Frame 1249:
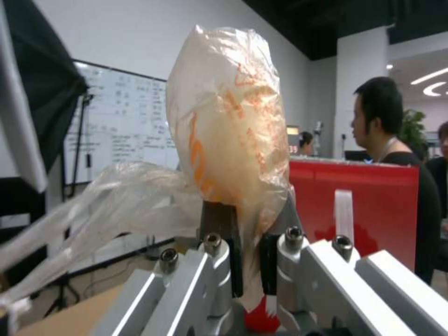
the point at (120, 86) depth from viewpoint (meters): 2.33
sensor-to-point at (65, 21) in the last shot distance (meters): 2.04
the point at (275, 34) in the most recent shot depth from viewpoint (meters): 4.45
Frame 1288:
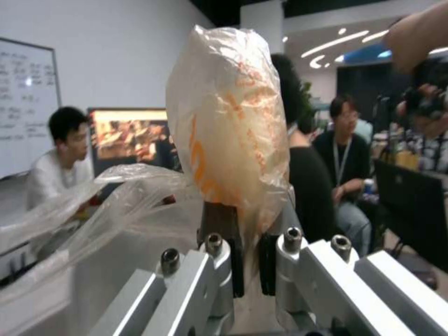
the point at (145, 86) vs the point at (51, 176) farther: point at (145, 86)
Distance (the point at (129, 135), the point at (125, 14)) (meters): 2.41
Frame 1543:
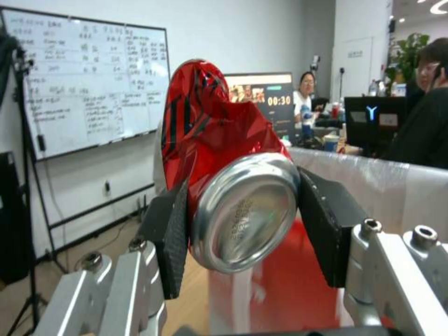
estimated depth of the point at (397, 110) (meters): 1.23
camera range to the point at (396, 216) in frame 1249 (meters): 0.31
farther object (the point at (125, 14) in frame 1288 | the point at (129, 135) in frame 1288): point at (125, 14) in frame 1288
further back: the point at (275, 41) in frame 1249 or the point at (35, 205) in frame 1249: point at (275, 41) in frame 1249
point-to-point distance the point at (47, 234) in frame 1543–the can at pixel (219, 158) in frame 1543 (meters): 2.62
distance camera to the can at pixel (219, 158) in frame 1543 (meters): 0.12
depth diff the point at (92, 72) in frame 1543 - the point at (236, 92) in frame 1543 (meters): 0.69
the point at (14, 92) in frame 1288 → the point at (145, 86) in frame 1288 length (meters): 1.70
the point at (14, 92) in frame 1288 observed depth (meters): 1.90
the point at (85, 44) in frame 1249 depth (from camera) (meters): 2.17
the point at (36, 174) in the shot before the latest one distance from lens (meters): 1.28
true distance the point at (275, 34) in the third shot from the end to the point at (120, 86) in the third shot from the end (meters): 3.27
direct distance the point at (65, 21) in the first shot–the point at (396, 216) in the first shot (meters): 2.64
